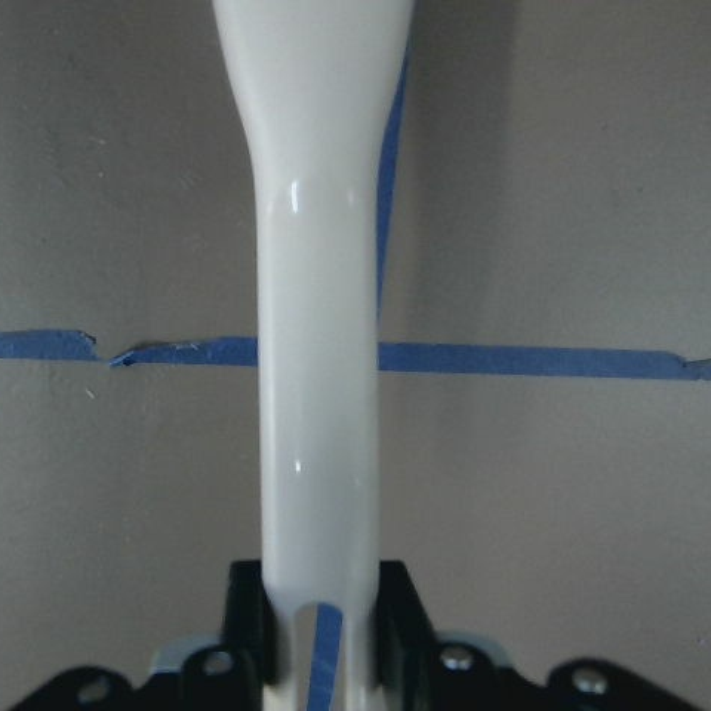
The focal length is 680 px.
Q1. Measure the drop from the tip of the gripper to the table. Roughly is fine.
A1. The tips are 7cm up.

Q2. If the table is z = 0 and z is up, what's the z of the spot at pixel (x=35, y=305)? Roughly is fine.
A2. It's 0cm up.

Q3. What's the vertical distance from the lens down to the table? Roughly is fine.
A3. The camera is at 20cm.

